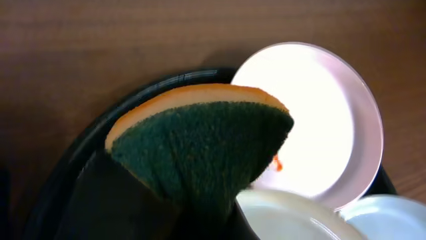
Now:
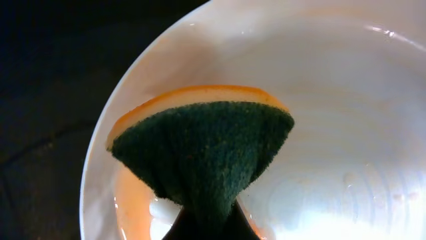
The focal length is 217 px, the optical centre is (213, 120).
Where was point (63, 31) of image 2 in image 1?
[134, 195]
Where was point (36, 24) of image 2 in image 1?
[122, 193]
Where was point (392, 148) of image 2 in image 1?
out of view
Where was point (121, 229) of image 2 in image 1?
out of view
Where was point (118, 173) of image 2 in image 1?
out of view
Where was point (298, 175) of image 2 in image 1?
out of view
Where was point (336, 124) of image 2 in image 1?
out of view
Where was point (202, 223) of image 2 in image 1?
on the gripper
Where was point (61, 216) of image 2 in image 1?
out of view
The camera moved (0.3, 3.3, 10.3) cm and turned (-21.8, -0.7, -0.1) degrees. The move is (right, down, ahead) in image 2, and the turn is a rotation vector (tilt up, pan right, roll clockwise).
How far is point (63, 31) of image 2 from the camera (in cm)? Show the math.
In image 1: (134, 195)
Lens distortion: small
Without the rotation = (134, 195) rotated by (21.8, 0.7, 0.1) degrees = (141, 109)
Parallax in x = 141 - 63 = 78 px
Pixels from centre = 141 - 213 = -72 px
Depth = (focal length * move right - pixels from centre * move ahead) / parallax = (217 * 0.3 - (-72) * 10.3) / 78 = (65.1 - (-741.6)) / 78 = 806.7 / 78 = 10.3 cm
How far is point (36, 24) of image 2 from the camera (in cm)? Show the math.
In image 1: (122, 193)
Lens distortion: small
Without the rotation = (122, 193) rotated by (21.8, 0.7, 0.1) degrees = (130, 108)
Parallax in x = 130 - 36 = 94 px
Pixels from centre = 130 - 213 = -83 px
Depth = (focal length * move right - pixels from centre * move ahead) / parallax = (217 * 0.3 - (-83) * 10.3) / 94 = (65.1 - (-854.9)) / 94 = 920 / 94 = 9.8 cm
